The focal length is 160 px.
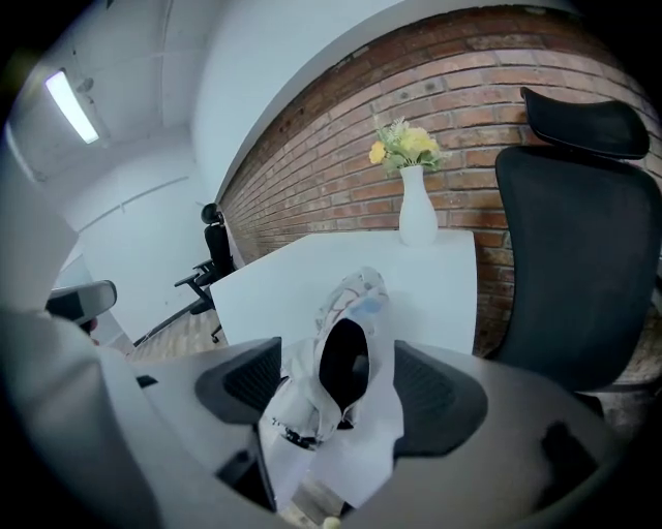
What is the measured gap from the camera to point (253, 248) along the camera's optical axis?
1.882 m

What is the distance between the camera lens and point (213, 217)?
114.0 cm

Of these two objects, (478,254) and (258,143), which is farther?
(258,143)

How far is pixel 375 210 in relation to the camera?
583 millimetres

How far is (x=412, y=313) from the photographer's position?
206 millimetres

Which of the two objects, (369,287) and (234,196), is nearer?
(369,287)

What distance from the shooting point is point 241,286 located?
0.474m

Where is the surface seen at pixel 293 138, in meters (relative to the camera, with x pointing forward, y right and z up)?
(0.660, -0.213, 0.647)

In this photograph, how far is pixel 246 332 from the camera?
26.5 cm

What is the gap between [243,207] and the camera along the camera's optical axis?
150.4 cm

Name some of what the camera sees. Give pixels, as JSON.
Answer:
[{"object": "black high-backed chair", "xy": [580, 238]}, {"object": "umbrella", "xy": [357, 311]}]

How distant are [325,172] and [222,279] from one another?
0.667m

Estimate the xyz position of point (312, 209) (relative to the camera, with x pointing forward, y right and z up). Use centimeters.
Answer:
(81.7, -11.8, 30.3)

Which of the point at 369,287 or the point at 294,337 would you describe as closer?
the point at 369,287

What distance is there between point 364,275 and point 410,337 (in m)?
0.099

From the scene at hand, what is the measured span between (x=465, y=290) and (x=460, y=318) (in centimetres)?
6.5

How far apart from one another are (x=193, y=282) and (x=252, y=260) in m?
1.202

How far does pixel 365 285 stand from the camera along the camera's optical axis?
0.190 metres
